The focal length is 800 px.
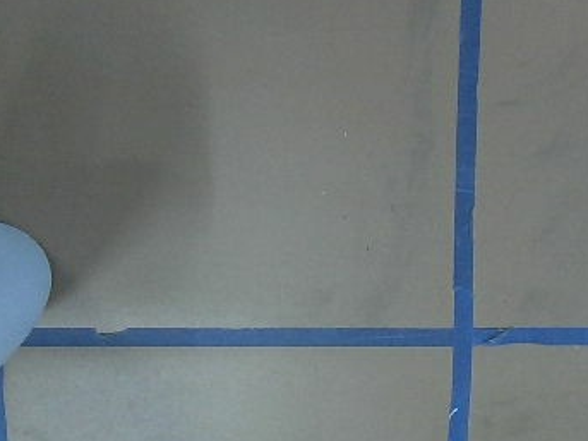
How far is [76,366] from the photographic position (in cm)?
42.4

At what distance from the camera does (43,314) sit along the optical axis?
422 mm

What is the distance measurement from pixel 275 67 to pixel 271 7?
0.028 metres

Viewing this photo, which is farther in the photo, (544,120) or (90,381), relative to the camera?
(90,381)

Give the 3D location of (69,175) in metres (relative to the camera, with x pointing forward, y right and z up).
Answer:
(0.409, -0.110, 0.022)

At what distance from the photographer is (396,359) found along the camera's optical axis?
0.408 meters

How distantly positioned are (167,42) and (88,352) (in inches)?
6.41

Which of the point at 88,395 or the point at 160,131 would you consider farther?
the point at 88,395

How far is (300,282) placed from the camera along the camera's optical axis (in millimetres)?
406

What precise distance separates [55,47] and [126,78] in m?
0.036

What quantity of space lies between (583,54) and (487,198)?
0.082 meters

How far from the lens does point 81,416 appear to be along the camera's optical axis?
1.406 ft

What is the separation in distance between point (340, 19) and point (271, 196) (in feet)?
0.299

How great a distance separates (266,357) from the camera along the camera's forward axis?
16.30 inches

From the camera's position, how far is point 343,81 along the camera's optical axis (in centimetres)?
38.8

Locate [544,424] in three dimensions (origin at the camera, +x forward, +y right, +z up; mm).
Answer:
(406, 132, -108)

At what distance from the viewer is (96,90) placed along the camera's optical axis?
1.313 ft

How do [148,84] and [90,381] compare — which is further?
[90,381]

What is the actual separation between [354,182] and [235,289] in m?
0.081

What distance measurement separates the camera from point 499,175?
38.8 centimetres

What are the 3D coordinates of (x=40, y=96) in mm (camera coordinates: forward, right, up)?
(404, -121, 59)
